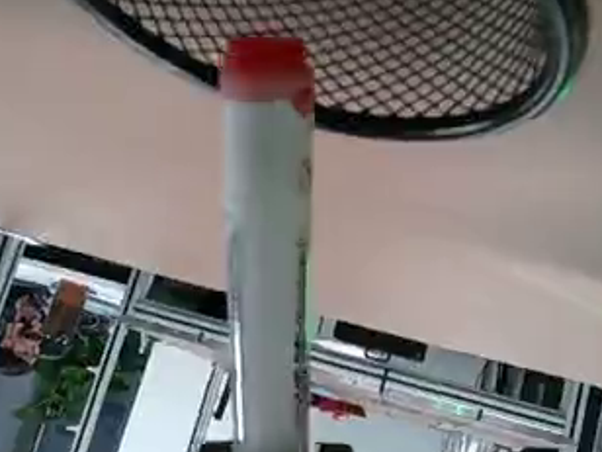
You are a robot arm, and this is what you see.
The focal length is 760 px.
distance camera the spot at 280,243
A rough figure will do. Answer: The spot at 280,243 is at a depth of 11 centimeters.
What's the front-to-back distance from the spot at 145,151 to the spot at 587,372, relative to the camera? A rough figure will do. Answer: The difference in camera distance, the spot at 587,372 minus the spot at 145,151, is 45 centimeters.
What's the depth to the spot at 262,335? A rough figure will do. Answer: The picture puts the spot at 262,335 at a depth of 11 centimeters.
